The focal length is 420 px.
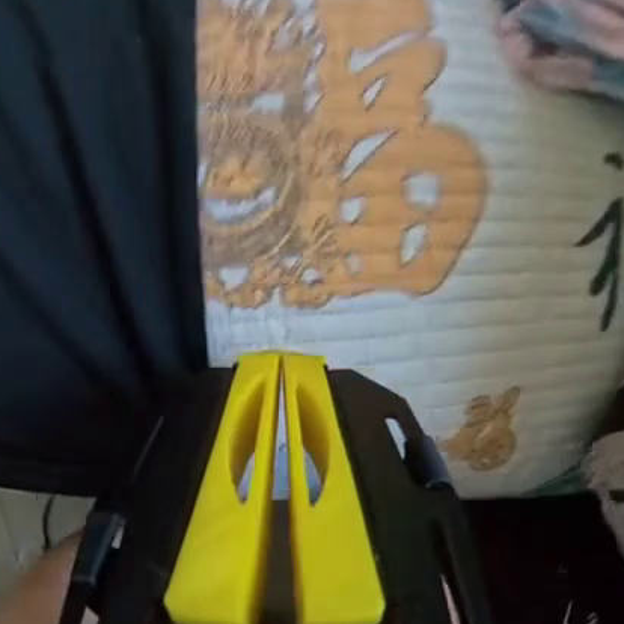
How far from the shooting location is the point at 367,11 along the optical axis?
0.171m

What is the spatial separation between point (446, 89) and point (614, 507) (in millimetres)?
217

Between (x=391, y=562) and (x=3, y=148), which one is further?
(x=3, y=148)

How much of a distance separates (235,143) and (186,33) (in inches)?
2.24

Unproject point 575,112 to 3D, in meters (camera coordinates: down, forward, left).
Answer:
(-0.108, 0.189, -0.138)

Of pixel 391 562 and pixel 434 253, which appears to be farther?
pixel 434 253

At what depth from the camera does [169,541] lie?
63mm

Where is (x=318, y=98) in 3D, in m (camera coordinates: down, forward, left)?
(-0.093, 0.175, -0.004)

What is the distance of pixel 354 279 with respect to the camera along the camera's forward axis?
18.8 centimetres

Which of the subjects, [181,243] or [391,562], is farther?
[181,243]

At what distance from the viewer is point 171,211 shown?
17.5 centimetres

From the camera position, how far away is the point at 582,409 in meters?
0.214

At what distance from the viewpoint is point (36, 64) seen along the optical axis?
0.516ft

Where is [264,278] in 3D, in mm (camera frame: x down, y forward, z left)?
(-15, 185, 21)

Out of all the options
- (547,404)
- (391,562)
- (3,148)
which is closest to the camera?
(391,562)

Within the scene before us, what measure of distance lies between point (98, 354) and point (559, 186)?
9.45 inches

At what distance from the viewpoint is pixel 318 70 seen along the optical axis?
173 mm

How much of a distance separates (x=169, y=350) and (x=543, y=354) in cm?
18.7

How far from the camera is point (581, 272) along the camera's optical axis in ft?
0.659

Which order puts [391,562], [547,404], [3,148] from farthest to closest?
1. [547,404]
2. [3,148]
3. [391,562]

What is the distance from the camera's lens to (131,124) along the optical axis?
16.7 cm

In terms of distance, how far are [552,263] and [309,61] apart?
15.0 cm

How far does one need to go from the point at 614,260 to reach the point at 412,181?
0.126 metres
